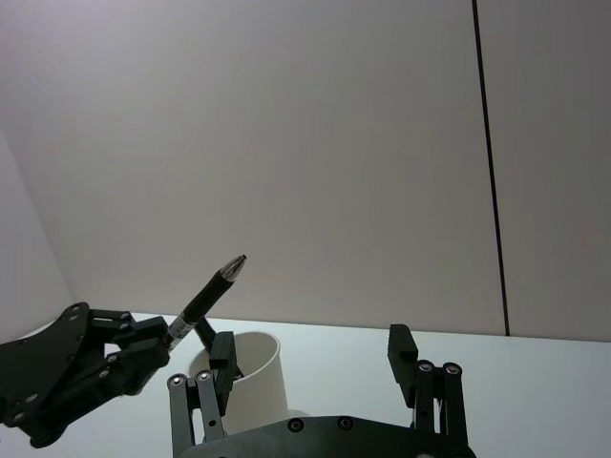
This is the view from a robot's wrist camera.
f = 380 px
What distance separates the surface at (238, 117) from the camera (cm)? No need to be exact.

Estimated at 54 cm.

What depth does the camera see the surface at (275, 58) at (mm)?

Approximately 485 mm.

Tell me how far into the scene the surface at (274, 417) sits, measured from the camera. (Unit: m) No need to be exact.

It's about 0.34 m away.

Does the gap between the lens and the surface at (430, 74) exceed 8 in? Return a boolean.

True

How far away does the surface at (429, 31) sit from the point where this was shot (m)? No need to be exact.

Around 0.40 m.

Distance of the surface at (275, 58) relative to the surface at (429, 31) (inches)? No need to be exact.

8 in or so.

